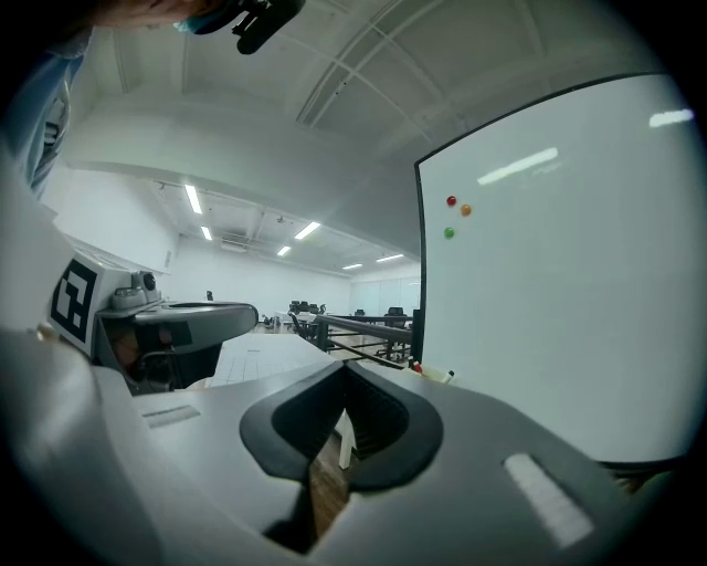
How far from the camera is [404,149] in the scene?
2176 millimetres

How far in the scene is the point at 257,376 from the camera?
0.688 m

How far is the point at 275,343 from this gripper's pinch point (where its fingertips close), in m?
1.540

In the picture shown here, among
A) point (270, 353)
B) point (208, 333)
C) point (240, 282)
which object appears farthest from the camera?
point (240, 282)

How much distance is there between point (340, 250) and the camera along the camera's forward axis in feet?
17.993

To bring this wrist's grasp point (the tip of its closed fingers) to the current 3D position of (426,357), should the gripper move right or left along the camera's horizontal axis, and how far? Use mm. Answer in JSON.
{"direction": "right", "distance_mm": 226}

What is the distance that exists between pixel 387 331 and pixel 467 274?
78.3 centimetres

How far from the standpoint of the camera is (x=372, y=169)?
238.8 centimetres

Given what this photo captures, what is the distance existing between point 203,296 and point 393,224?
580.5 centimetres

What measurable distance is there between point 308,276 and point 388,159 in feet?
14.446

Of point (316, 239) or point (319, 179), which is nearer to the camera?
point (319, 179)

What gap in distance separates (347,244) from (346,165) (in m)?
3.343

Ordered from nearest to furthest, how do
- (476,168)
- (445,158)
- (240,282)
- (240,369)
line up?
(476,168), (445,158), (240,369), (240,282)

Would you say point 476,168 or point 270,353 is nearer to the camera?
point 476,168

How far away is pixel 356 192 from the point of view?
7.379ft

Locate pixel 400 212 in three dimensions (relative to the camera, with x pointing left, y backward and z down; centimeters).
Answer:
(-82.3, -272.3, -117.2)

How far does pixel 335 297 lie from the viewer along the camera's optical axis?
607.3 centimetres

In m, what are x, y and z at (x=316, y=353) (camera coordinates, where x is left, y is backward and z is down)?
(0.287, -1.240, 0.573)

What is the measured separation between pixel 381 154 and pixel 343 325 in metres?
2.661

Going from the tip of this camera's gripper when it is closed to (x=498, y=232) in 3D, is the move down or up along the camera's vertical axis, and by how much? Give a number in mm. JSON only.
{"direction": "up", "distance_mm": 169}

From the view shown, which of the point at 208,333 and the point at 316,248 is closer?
the point at 208,333

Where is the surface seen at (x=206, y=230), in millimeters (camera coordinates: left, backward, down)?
(4157, -3733, -1414)

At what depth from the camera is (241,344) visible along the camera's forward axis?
1171 millimetres

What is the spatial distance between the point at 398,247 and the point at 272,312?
448.1 centimetres

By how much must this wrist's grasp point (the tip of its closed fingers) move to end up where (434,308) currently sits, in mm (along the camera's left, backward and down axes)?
(-245, -349, 30)

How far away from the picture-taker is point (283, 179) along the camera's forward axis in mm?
1661

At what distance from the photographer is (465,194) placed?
0.402 m
